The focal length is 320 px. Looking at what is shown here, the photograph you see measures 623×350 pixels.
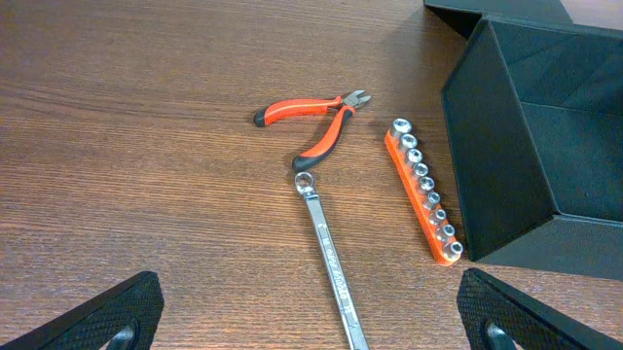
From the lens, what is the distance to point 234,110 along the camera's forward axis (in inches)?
11.25

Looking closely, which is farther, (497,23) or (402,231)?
(497,23)

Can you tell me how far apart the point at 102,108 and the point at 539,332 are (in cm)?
32.3

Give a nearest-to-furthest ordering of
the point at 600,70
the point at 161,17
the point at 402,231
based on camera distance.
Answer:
the point at 402,231 → the point at 600,70 → the point at 161,17

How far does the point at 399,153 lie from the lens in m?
0.262

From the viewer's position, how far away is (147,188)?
9.30 inches

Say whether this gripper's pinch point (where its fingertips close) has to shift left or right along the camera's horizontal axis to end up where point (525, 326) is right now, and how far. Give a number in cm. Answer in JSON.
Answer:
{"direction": "right", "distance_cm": 4.7}

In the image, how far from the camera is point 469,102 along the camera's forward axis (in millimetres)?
268

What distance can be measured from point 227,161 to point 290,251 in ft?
0.296

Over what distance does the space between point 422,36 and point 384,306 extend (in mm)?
316

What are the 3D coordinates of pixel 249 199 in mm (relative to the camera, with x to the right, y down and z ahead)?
(-47, 18, 239)

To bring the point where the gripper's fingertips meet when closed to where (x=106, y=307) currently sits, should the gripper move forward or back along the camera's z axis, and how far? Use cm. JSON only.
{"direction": "back", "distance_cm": 2.4}

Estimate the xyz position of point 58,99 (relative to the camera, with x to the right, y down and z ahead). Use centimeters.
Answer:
(-22.1, -6.7, 27.3)

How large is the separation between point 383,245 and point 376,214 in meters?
0.025

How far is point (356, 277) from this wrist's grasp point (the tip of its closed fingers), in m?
0.130

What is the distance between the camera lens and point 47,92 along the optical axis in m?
0.276

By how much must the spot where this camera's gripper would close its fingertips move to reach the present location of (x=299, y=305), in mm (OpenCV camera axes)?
(-7, 50, 108)

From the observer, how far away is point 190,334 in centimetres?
18.8

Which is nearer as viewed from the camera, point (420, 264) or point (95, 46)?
point (420, 264)

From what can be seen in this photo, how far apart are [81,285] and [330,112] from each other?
228 mm

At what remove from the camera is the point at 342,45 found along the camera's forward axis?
1.155 ft

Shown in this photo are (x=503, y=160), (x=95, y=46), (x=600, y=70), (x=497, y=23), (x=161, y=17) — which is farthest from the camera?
(x=161, y=17)

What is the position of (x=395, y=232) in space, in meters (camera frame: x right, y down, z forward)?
(0.062, 0.043, 0.237)

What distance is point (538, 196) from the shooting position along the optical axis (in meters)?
0.175

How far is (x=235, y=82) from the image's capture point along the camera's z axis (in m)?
0.305

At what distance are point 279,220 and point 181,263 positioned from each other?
0.072 meters

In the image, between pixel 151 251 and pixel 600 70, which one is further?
pixel 600 70
